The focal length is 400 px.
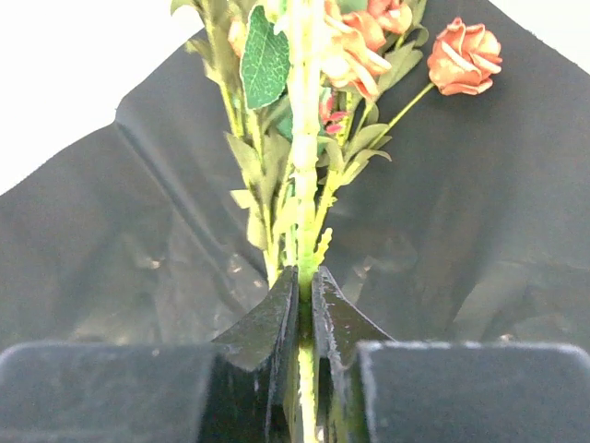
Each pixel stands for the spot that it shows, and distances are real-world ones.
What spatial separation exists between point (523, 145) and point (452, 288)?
0.098 meters

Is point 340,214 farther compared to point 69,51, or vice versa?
point 69,51

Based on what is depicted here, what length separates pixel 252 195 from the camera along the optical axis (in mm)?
255

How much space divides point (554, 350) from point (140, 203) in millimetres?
337

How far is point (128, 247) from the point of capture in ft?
1.096

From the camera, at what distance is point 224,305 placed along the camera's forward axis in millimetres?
300

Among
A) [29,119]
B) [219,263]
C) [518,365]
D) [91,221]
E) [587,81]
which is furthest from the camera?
[29,119]

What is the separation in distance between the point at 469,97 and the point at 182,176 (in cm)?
21.7

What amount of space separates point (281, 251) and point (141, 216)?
0.146 meters

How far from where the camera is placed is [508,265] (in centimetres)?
23.5

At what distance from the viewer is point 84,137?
0.361m

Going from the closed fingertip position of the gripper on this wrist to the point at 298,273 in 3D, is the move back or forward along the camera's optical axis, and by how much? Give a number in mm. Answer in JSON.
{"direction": "back", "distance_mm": 20}

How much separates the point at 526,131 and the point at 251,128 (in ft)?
0.555

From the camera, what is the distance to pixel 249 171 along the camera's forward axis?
0.817 ft

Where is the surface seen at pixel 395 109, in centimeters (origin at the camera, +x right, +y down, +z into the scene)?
(6.7, -7.5, 26.7)

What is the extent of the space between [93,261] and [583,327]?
36.0cm

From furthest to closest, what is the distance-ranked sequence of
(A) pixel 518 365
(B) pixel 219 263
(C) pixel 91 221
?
(C) pixel 91 221, (B) pixel 219 263, (A) pixel 518 365

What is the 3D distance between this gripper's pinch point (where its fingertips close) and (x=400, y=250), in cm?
12.8

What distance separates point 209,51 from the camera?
0.258 metres

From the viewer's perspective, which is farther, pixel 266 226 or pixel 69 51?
pixel 69 51

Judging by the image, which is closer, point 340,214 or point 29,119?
point 340,214

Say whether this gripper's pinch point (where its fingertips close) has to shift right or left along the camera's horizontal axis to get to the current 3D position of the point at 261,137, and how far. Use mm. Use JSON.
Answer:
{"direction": "left", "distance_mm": 24}

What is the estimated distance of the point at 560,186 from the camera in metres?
0.230

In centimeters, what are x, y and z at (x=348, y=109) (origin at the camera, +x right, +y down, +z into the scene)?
(3.5, -7.3, 25.9)

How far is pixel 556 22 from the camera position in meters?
0.242

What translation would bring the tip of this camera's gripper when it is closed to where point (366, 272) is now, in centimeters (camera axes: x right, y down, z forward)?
(4.4, 1.4, 11.7)

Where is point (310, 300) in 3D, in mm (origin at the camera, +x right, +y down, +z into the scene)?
(4, 22, 111)
